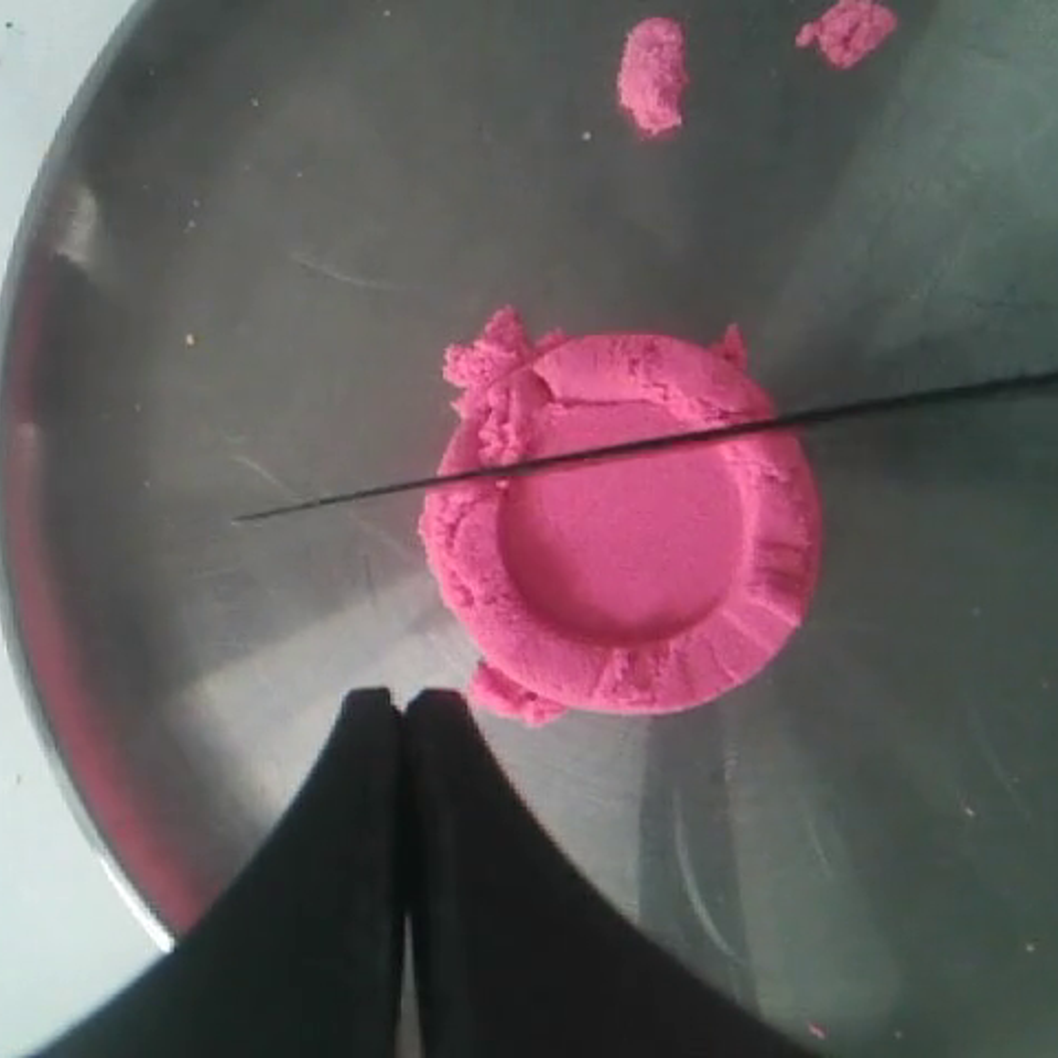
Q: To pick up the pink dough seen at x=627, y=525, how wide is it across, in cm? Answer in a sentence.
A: The physical width of the pink dough seen at x=627, y=525 comes out to 6.4 cm.
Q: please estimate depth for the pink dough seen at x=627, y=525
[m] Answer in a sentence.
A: The depth of the pink dough seen at x=627, y=525 is 0.176 m.
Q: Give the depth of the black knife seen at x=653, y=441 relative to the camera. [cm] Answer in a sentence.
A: Seen from the camera, the black knife seen at x=653, y=441 lies at a depth of 17.6 cm.
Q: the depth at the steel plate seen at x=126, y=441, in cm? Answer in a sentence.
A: The depth of the steel plate seen at x=126, y=441 is 21.1 cm.
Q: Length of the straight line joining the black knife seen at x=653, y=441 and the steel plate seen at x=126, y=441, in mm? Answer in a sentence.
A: A straight line from the black knife seen at x=653, y=441 to the steel plate seen at x=126, y=441 would be 100 mm long.
